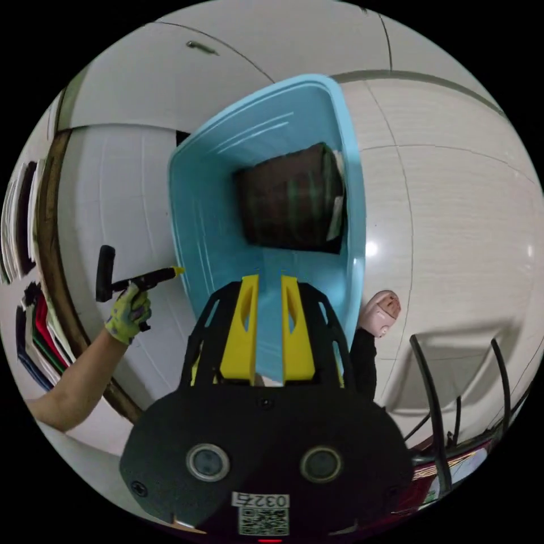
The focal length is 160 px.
[request] How much larger is the depth of the spot at pixel 144,258 than that of the spot at pixel 203,156 in centimeters?
[reply] Approx. 10 cm.
[request] How much farther away does the spot at pixel 161,378 sit than the spot at pixel 207,149 in centimeters?
[reply] Approx. 14 cm.
[request] What is the range offset of the spot at pixel 390,355 behind the spot at pixel 145,347 in centimeters?
[reply] Approx. 10 cm.
